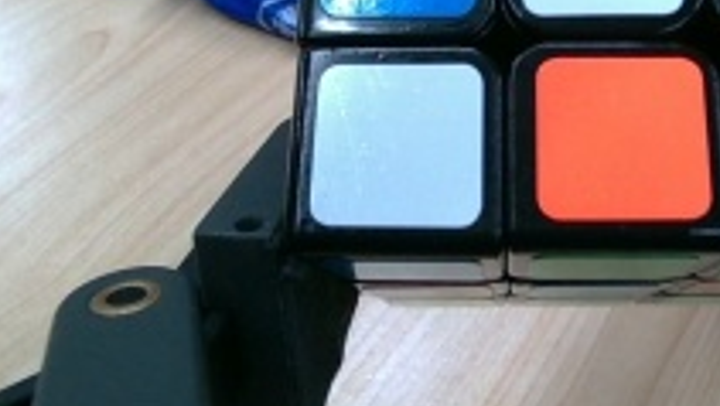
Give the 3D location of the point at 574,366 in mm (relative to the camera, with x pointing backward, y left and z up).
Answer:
(-201, -59, -45)

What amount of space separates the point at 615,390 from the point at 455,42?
150 millimetres

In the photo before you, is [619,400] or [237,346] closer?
[237,346]

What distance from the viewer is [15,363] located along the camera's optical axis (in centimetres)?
21.4

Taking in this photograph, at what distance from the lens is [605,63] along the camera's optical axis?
0.231 feet

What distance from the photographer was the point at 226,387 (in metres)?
0.083

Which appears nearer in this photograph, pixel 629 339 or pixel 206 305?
pixel 206 305

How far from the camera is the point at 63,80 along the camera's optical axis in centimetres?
28.1

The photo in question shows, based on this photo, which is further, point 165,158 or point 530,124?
point 165,158

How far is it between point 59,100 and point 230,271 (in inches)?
8.58

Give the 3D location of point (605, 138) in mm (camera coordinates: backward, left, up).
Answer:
(-69, -24, 6)

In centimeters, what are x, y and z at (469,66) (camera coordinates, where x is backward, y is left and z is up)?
(-7.4, -1.1, 1.4)

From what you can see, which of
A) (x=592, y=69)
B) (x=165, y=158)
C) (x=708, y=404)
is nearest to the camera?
(x=592, y=69)

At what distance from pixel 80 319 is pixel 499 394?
143 mm

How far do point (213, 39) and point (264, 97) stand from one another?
0.039 m

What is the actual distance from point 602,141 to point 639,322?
0.156m

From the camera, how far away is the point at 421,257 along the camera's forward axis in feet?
0.240

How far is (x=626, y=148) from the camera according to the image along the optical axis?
2.69 inches

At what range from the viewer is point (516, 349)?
8.09 inches

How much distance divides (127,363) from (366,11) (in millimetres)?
40

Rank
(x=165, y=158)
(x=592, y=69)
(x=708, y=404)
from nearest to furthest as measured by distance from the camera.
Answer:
(x=592, y=69) < (x=708, y=404) < (x=165, y=158)

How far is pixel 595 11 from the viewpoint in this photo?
72 millimetres

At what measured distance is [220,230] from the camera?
0.080 m
